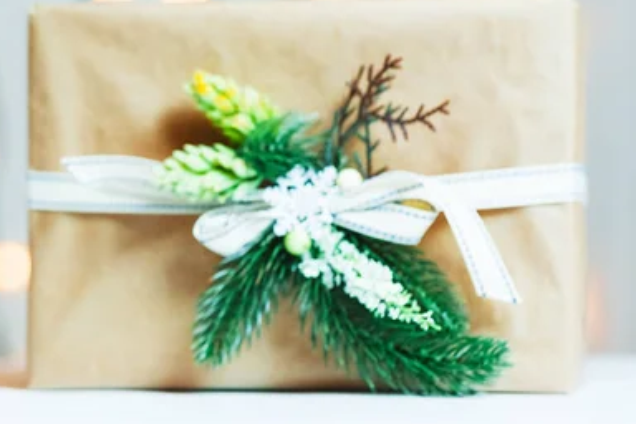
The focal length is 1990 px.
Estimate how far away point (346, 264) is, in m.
0.773
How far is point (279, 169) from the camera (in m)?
0.786
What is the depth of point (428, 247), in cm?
79.6
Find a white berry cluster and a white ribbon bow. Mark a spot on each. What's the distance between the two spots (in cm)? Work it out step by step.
White berry cluster: pixel (333, 245), depth ≈ 77.5 cm
White ribbon bow: pixel (343, 206), depth ≈ 78.0 cm
Gap across the image ≈ 1.6 cm
Depth gap = 78.0 - 77.5 = 0.5 cm
Straight-line distance = √(gap across the image² + depth gap²) = √(1.6² + 0.5²) = 1.7 cm
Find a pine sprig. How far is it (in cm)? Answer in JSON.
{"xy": [396, 348], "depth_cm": 77.9}
